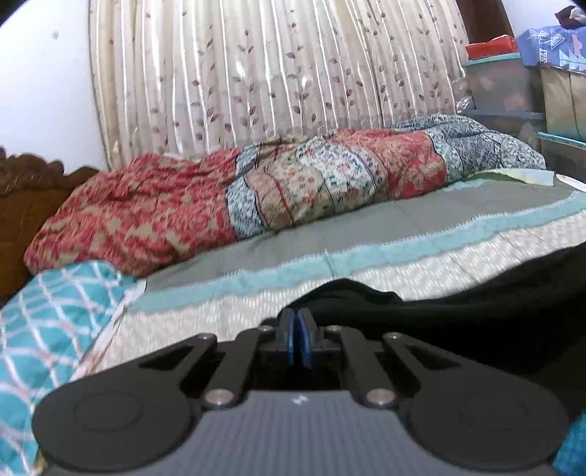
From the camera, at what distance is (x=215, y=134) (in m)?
1.190

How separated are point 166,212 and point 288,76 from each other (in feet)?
2.940

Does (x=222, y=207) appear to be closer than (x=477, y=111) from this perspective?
Yes

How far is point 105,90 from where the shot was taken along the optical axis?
3.153 ft

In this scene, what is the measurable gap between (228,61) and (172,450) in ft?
4.648

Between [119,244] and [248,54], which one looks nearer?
[119,244]

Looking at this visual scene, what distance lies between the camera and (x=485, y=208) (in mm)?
572

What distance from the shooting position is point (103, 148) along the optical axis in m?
1.094

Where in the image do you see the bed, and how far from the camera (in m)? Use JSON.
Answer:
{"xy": [366, 253], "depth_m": 0.529}

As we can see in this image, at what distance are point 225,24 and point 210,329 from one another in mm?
1366

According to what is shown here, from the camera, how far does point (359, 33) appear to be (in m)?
1.060

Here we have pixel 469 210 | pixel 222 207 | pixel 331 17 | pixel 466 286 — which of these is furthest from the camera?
pixel 331 17

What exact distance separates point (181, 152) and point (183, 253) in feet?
2.605

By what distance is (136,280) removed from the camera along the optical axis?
0.643m

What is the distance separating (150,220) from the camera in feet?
2.307

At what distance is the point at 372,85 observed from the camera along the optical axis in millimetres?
1194

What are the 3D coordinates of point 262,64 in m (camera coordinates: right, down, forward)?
(-0.180, -0.893, 1.073)

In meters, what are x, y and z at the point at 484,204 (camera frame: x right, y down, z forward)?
(0.484, -0.125, 0.593)

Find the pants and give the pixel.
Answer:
(458, 322)
